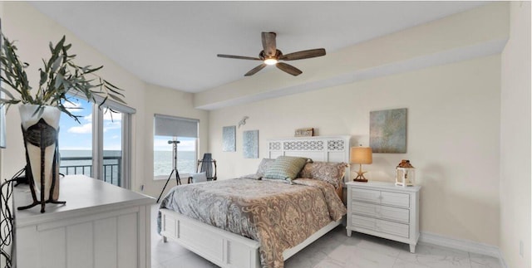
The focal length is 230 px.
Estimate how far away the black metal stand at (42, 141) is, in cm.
89.5
